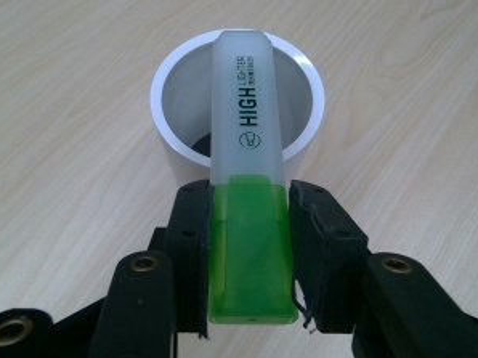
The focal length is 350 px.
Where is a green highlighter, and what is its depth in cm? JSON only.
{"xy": [251, 175], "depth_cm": 9.3}
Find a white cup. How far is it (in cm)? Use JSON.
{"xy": [185, 98], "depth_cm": 20.4}
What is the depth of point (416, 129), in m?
0.275
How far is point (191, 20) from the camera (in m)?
0.323
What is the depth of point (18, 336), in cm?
5.8
